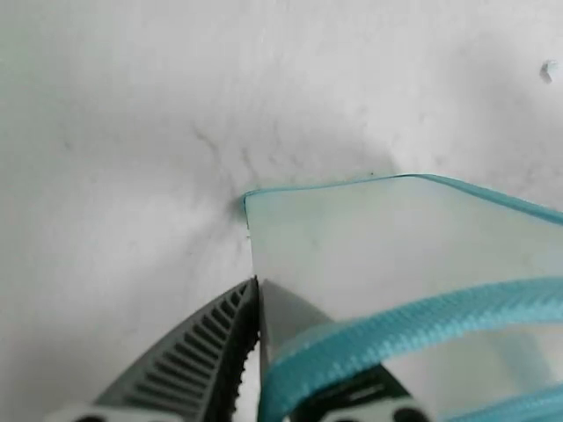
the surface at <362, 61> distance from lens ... 0.28m
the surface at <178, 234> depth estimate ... 0.27m
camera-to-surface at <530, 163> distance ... 0.27m
